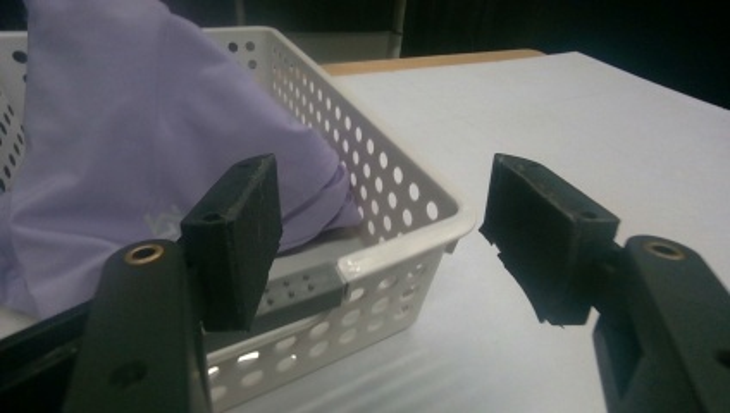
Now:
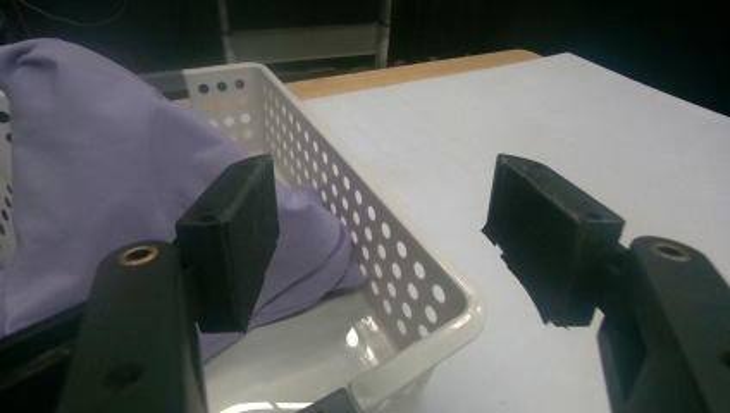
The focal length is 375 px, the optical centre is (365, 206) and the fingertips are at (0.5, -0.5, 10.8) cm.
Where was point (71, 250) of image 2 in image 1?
[76, 151]
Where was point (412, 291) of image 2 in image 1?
[406, 218]
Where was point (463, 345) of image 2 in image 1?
[454, 236]
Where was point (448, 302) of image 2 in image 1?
[441, 215]
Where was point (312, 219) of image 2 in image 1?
[312, 144]
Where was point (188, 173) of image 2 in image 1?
[195, 89]
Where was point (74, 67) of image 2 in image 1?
out of view
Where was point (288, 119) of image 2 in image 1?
[295, 76]
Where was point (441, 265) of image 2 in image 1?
[435, 179]
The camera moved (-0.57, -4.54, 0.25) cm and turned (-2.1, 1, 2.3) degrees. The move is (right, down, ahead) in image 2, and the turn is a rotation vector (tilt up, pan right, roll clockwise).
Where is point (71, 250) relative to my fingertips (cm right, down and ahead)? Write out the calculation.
In image 1: (76, 151)
Lens distortion: small
With the camera's turn undone = (76, 151) rotated by (2.1, -1, -2.3) degrees = (61, 148)
Disparity in y = 148 − 250 = -102 px
Pixels from centre = 148 − 206 = -58 px
Depth = (focal length × move down − pixels from centre × move ahead) / disparity = (375 × (-4.54) − (-58) × 0.25) / (-102) = (-1702.5 − (-14.5)) / (-102) = -1688 / (-102) = 16.5 cm
Right of the camera ≈ -13.1 cm
Down from the camera ≈ 1.9 cm
Offset = (right, down, depth) − fingertips = (-13.1, 1.9, 16.5) − (0.5, -0.5, 10.8) = (-13.6, 2.4, 5.7) cm
If I closed now, would that point be between the fingertips? no
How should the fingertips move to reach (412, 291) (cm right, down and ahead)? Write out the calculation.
In image 1: (406, 218)
Lens distortion: small
With the camera's turn undone = (406, 218) rotated by (2.1, -1, -2.3) degrees = (400, 203)
Disparity in y = 203 − 291 = -88 px
Pixels from centre = 203 − 206 = -3 px
Depth = (focal length × move down − pixels from centre × move ahead) / disparity = (375 × (-4.54) − (-3) × 0.25) / (-88) = (-1702.5 − (-0.75)) / (-88) = -1701.75 / (-88) = 19.3 cm
Right of the camera = (x − centre x) × depth / focal length = (412 − 365) × 19.3 / 375 = 2.4 cm
Down from the camera = (y − centre y) × depth / focal length = (291 − 206) × 19.3 / 375 = 4.4 cm
Offset = (right, down, depth) − fingertips = (2.4, 4.4, 19.3) − (0.5, -0.5, 10.8) = (1.9, 4.9, 8.5) cm
If I closed now, would that point be between the fingertips? no
